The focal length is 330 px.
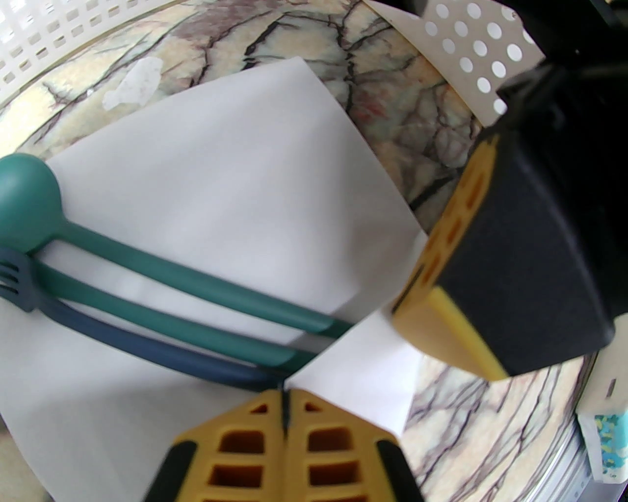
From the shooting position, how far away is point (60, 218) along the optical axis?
9.9 cm

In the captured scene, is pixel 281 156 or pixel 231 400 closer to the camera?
pixel 231 400

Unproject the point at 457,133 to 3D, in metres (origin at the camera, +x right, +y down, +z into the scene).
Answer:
(0.092, -0.057, 0.150)

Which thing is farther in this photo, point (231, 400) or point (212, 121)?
point (212, 121)

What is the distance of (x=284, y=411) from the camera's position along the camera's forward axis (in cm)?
7.6

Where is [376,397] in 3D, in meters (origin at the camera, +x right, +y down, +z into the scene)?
(0.032, 0.056, 0.103)

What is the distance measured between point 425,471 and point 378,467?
0.09 metres

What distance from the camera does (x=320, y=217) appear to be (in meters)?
0.12

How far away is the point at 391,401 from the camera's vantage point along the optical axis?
10.4cm

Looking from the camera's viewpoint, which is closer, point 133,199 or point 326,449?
point 326,449

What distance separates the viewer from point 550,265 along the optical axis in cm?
4.8

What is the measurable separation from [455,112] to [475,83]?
23 millimetres

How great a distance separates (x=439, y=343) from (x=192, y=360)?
0.07m

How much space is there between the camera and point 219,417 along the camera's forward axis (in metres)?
0.07

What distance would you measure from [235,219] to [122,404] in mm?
80

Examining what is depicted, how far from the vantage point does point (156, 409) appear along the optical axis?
0.310ft

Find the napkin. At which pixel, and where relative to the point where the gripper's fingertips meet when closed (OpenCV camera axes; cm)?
(236, 162), offset (-1.3, -7.6, 3.2)

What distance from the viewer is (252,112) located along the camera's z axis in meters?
0.13
